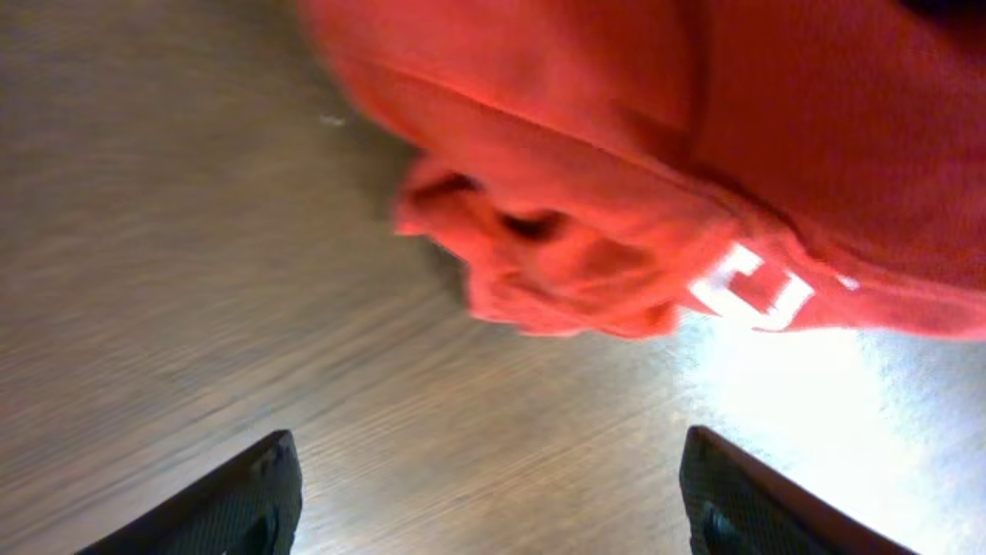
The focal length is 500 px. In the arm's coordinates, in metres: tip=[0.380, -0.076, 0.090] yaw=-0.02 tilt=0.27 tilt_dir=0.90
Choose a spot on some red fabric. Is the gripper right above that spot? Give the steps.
Red fabric: at (666, 139)
Where the gripper would land: (449, 306)
Gap right in the picture ~ 0.044 m
Gap up in the picture ~ 0.060 m
Picture right, in the arm's axes = (cos(yaw), sin(yaw)) = (cos(-0.02), sin(-0.02)) = (1.000, -0.020)
Picture up, in the arm's axes = (-sin(yaw), cos(yaw)) = (0.020, 1.000)
Move = gap right * picture right + gap up * picture up = 0.044 * (1.000, -0.020) + 0.060 * (0.020, 1.000) = (0.045, 0.059) m
New position = tip + move = (0.380, -0.076) + (0.045, 0.059) = (0.425, -0.017) m
Length of the move = sqrt(0.045**2 + 0.059**2) = 0.074 m
Lined up (within 0.02 m)? 0.074 >= 0.02, so no
